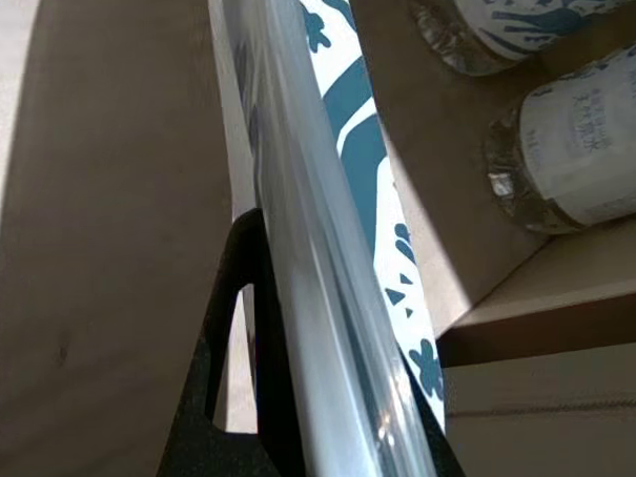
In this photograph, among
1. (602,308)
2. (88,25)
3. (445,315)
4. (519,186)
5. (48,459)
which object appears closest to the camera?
(48,459)

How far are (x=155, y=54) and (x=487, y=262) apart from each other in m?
0.174

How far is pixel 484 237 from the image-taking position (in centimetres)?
32.0

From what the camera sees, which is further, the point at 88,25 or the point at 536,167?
the point at 536,167

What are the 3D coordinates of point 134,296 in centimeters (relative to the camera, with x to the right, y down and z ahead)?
(-5.5, 1.7, 19.9)

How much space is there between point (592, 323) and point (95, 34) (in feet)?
0.640

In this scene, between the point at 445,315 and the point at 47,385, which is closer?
the point at 47,385

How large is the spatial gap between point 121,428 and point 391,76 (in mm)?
196

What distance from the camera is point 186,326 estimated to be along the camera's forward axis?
0.682ft

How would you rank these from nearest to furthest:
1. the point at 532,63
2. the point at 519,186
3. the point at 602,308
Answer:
the point at 602,308, the point at 519,186, the point at 532,63

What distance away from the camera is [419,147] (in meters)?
0.308

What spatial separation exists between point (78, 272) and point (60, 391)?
0.034m

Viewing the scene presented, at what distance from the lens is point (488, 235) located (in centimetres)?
32.3

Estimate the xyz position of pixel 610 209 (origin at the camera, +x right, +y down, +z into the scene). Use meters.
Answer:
(0.123, -0.012, 0.311)

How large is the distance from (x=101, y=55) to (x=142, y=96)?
0.060 feet

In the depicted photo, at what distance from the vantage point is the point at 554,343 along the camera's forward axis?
10.29 inches

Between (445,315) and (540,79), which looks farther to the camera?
(540,79)

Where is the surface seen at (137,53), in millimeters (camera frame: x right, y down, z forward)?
(-61, -62, 223)

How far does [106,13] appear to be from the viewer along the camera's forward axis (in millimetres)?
218

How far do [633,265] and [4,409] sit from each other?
21.8cm

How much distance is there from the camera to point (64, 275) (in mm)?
186

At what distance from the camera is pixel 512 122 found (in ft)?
1.070

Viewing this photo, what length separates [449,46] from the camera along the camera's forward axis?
32.6 cm
